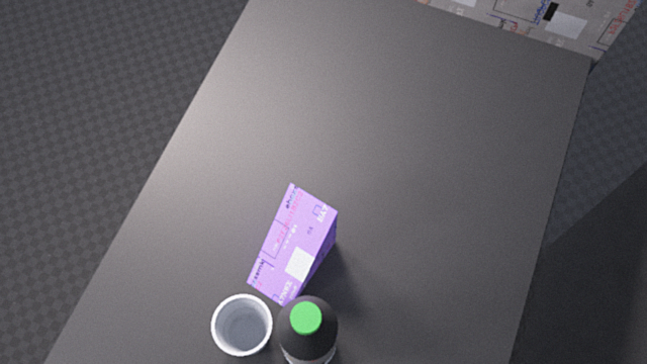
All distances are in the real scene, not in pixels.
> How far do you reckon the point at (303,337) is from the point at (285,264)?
16 centimeters
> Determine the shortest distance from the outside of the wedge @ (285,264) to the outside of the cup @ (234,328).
3 centimeters
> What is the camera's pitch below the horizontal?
67 deg
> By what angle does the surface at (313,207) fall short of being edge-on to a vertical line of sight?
44 deg
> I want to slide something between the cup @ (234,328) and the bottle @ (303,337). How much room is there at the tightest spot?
1 centimeter
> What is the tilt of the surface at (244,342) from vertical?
90 deg
